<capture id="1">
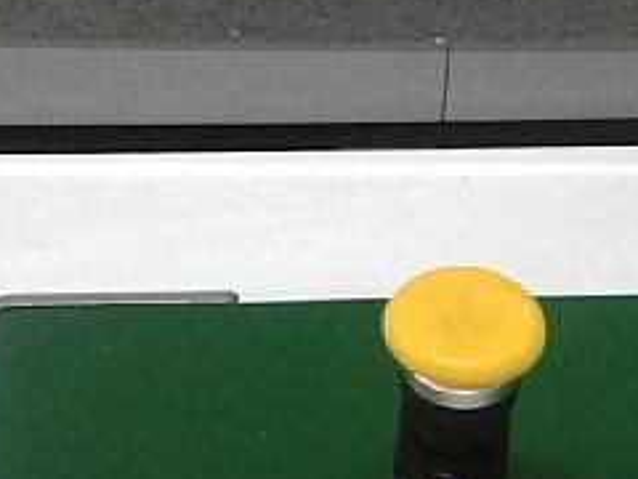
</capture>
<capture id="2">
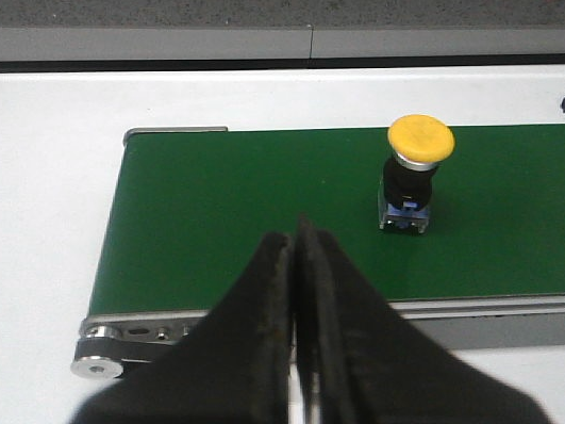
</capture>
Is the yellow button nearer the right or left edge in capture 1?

right

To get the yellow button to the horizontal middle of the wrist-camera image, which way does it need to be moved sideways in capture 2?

left

